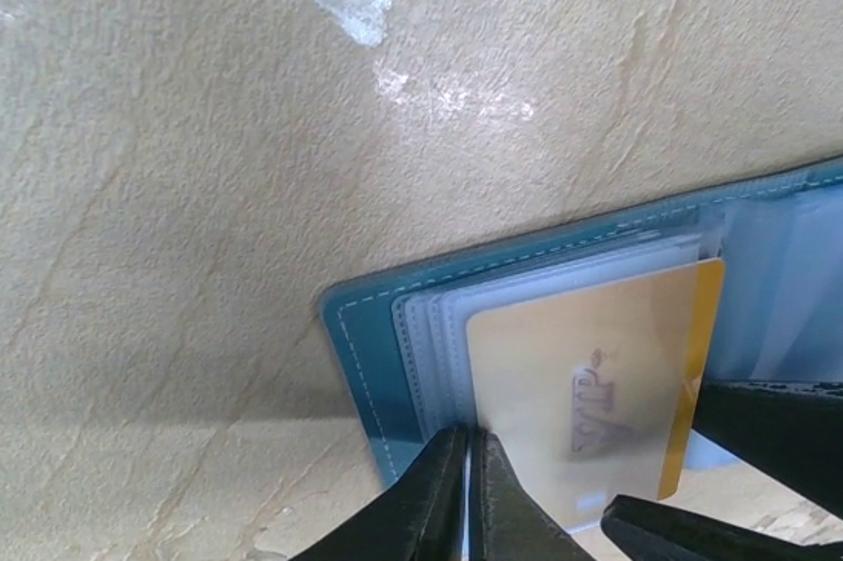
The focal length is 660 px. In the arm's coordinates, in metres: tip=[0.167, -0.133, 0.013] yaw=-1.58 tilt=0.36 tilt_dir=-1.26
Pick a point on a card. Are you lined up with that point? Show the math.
Card: at (586, 355)
Spot straight below the gripper: (454, 410)
Error right in the image ≈ 0.026 m
Error up in the image ≈ 0.020 m
Image right, in the arm's axes = (cos(yaw), sin(yaw)) = (cos(-1.58), sin(-1.58)) = (-0.009, -1.000)
Image up, in the arm's axes = (-sin(yaw), cos(yaw)) = (1.000, -0.009)
Move = error right × image right + error up × image up = 0.026 × (-0.009, -1.000) + 0.020 × (1.000, -0.009) = (0.020, -0.026) m
Goal = tip + move = (0.167, -0.133) + (0.020, -0.026) = (0.187, -0.159) m
Distance to move = √(0.020² + (-0.026)²) = 0.033 m
Lined up (within 0.02 m)? 0.033 ≥ 0.02, so no
